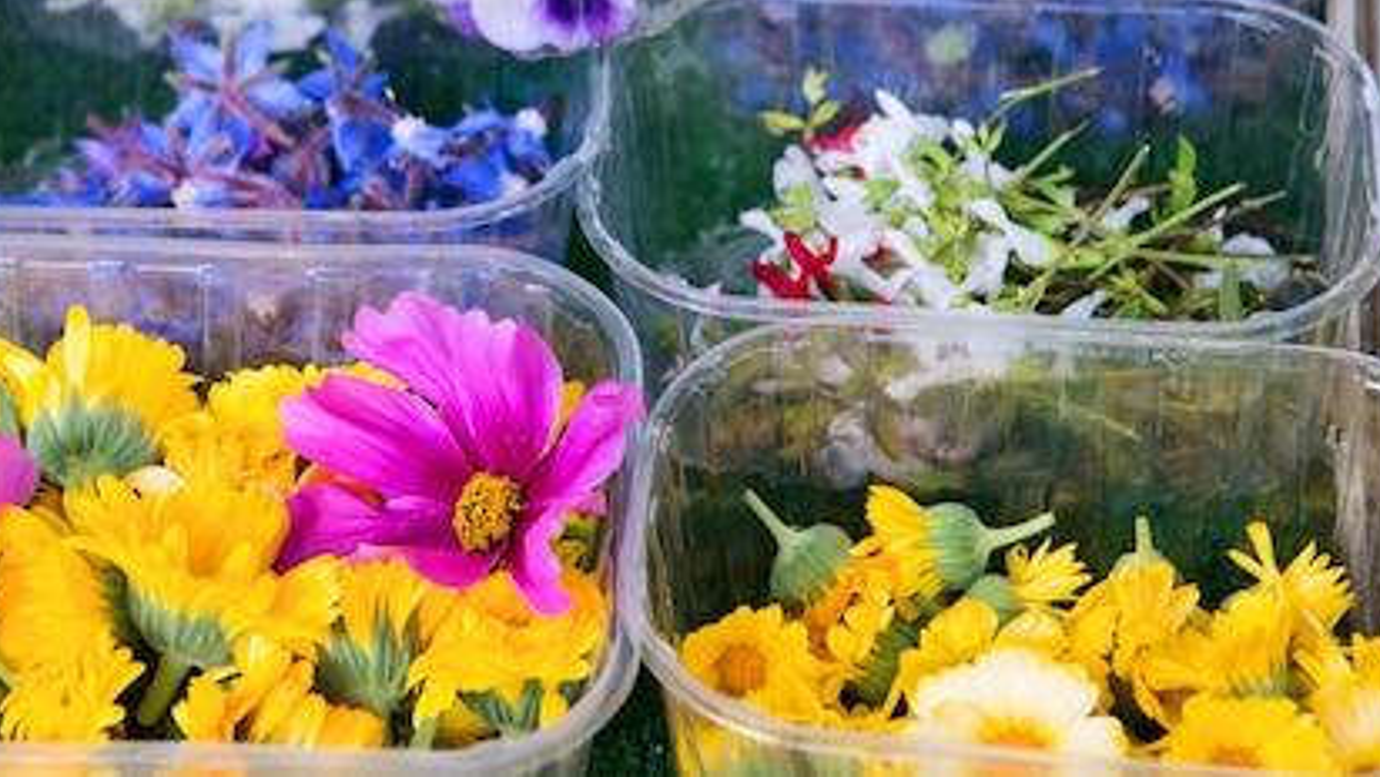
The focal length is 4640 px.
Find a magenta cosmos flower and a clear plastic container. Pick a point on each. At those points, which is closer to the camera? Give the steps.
Magenta cosmos flower: at (453, 450), depth ≈ 72.8 cm
Clear plastic container: at (962, 72), depth ≈ 84.1 cm
Comparison: 72.8 < 84.1
Answer: magenta cosmos flower
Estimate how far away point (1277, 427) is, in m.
0.759
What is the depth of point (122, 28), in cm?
87.0
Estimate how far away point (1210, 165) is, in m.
0.837
